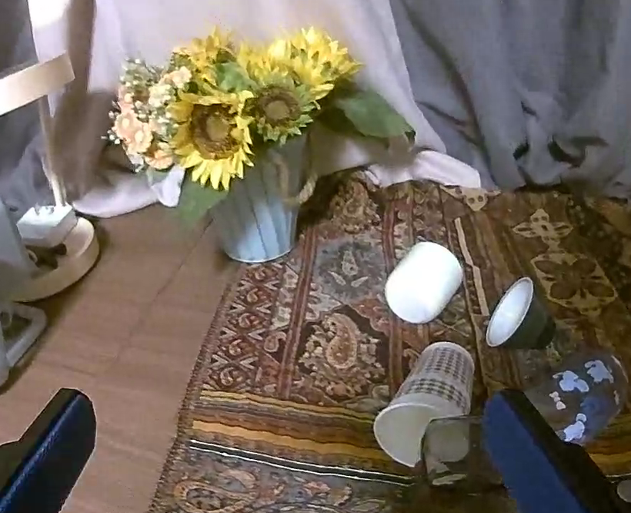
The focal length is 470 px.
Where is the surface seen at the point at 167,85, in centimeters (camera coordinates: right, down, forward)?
(-14.0, -16.3, 41.4)

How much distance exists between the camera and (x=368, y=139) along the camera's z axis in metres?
0.628

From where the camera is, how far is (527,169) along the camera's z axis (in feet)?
2.014

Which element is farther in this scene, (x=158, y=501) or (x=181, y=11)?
(x=181, y=11)

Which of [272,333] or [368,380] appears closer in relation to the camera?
[368,380]

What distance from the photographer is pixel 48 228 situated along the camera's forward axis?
1.917 ft

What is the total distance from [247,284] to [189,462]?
0.241m

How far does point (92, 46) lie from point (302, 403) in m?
0.597

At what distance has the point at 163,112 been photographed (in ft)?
1.347

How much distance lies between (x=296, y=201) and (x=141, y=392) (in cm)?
27.3

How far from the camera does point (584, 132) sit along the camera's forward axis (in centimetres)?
52.4

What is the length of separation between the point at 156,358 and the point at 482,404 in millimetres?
321

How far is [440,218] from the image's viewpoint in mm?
651

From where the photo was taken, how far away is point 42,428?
8.2 centimetres

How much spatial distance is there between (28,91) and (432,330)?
499 millimetres

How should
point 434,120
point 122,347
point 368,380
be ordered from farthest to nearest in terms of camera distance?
point 434,120 → point 122,347 → point 368,380

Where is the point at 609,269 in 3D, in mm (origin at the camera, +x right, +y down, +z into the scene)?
(388, 16, 536)

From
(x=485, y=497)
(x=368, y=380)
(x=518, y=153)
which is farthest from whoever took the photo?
(x=518, y=153)

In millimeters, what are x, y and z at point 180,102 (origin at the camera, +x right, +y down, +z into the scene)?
(-123, -142, 405)

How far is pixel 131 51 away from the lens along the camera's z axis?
1.832 feet

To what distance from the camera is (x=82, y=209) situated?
712 millimetres

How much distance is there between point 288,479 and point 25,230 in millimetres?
504
